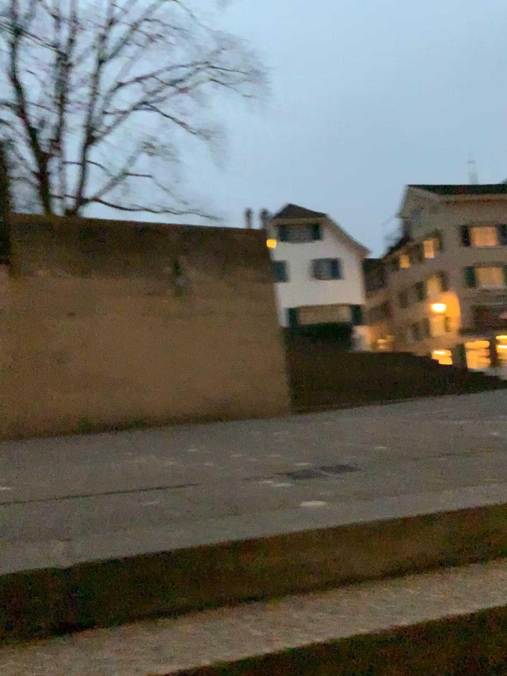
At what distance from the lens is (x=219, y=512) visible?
75.9 inches

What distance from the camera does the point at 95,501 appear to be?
8.96 ft

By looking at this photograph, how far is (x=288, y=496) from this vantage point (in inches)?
87.0

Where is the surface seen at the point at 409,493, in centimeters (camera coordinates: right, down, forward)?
(54, 56, 195)

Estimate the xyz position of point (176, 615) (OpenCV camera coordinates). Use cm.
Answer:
(-20, 74, 147)

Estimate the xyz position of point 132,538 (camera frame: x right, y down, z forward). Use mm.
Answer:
(-336, 581, 1576)

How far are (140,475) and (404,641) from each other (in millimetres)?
2339

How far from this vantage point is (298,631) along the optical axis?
1.34m

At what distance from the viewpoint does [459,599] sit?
1433 mm

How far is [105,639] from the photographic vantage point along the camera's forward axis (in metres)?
1.32

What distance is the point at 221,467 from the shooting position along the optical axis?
3639 millimetres

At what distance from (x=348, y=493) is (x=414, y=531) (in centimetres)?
38

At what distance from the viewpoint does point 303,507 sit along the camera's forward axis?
187 centimetres

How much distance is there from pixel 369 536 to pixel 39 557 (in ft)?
3.06

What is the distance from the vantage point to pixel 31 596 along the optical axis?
141cm
